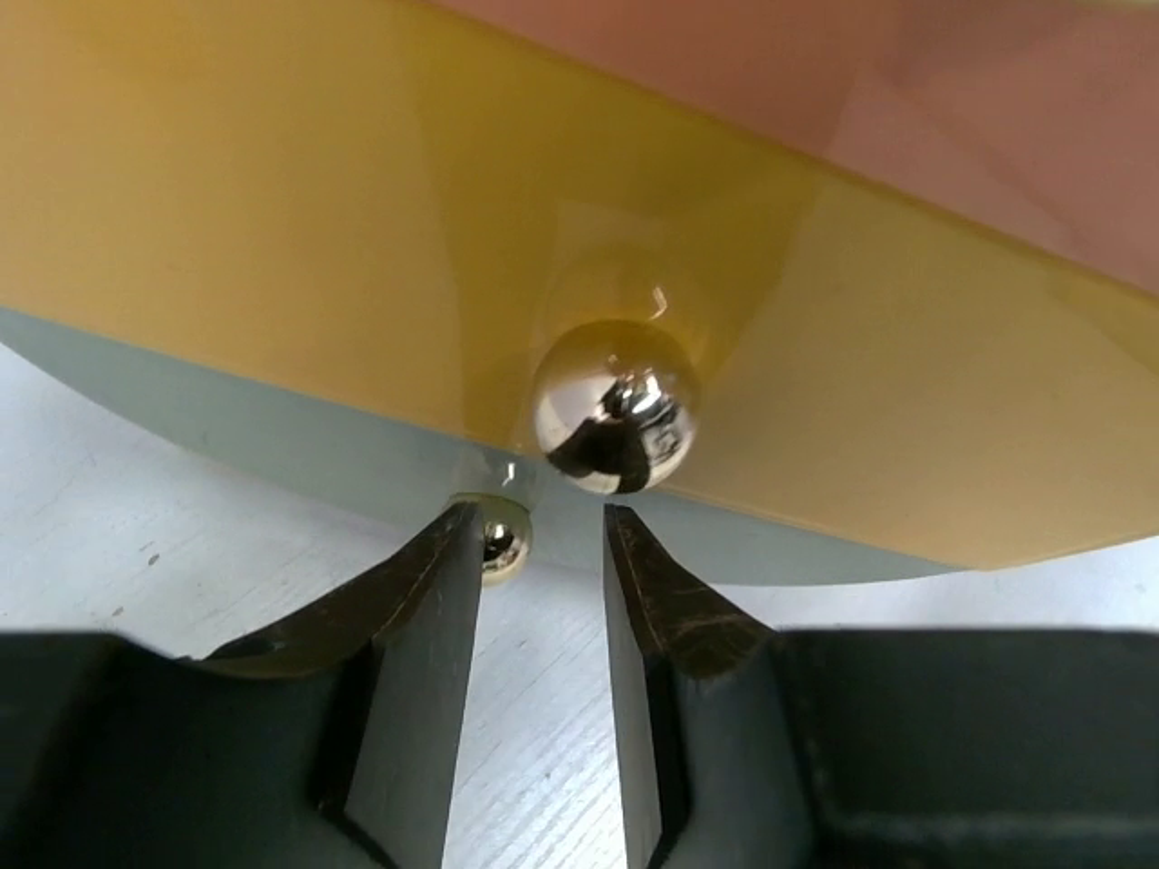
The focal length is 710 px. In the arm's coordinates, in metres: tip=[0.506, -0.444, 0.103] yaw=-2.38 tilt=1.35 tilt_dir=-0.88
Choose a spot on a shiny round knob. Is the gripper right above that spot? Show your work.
Shiny round knob: pixel (618, 390)
Going straight down, the gripper lands at: (540, 521)
Gap right in the image ≈ -0.008 m (measured in the arm's xy plane; from this camera angle, the point appears right of the landing spot)
Gap up in the image ≈ -0.006 m (measured in the arm's xy plane; from this camera angle, the point appears above the landing spot)
Image right, in the arm's axes = (cos(yaw), sin(yaw)) = (cos(-2.38), sin(-2.38)) = (-0.724, -0.690)
Image up, in the arm's axes = (-sin(yaw), cos(yaw)) = (0.690, -0.724)
Move = gap right × image right + gap up × image up = -0.008 × (-0.724, -0.690) + (-0.006) × (0.690, -0.724) = (0.002, 0.010) m
Goal = tip + move = (0.506, -0.444) + (0.002, 0.010) = (0.508, -0.434) m
Distance to move = √(0.002² + 0.010²) = 0.010 m
Lined up (within 0.02 m)? 0.010 < 0.02, so yes
